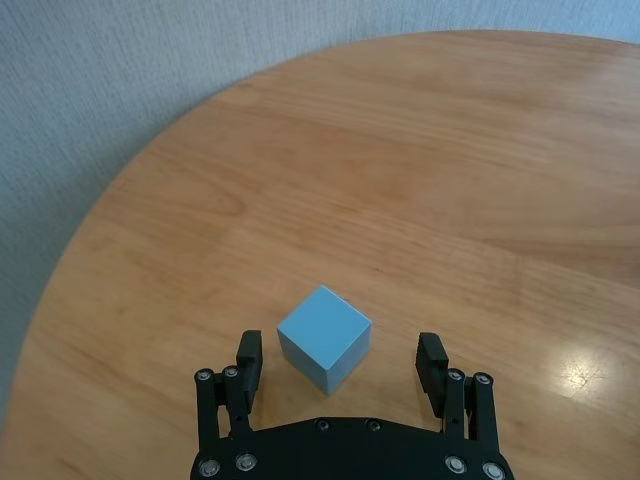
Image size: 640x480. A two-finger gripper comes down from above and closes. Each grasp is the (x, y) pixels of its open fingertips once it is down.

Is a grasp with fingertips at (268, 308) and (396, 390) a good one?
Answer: Yes

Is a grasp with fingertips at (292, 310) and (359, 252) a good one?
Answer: No

